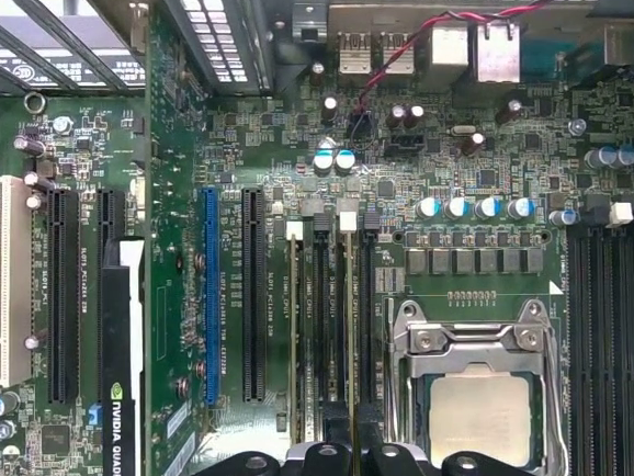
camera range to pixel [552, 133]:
7.7 inches
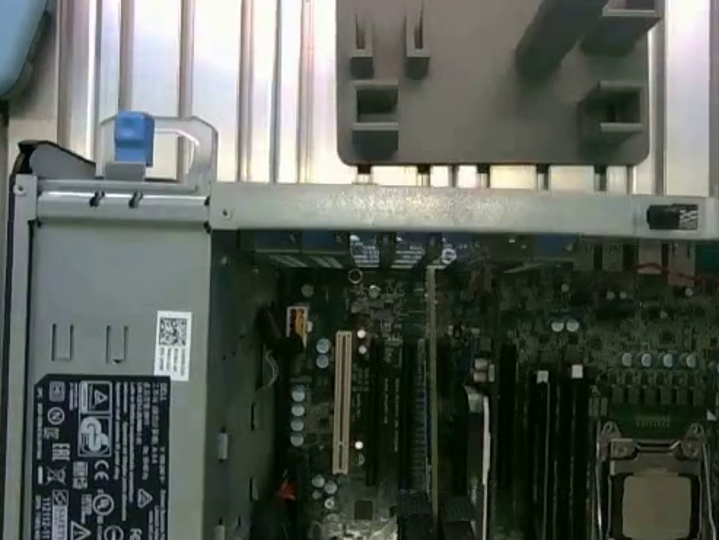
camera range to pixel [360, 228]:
8.4 inches
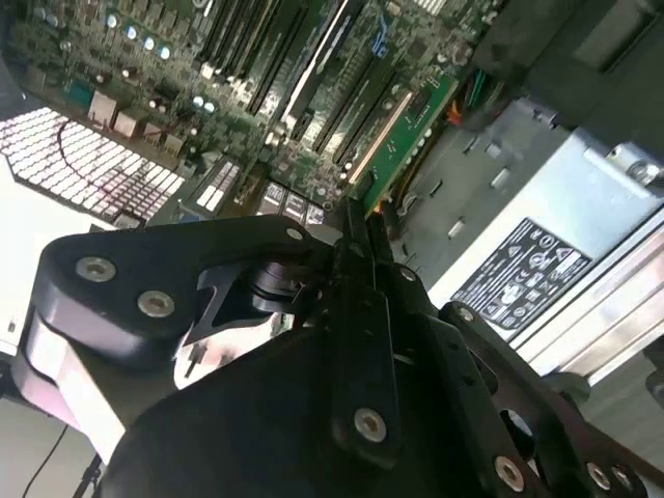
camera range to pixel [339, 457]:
2.4 inches
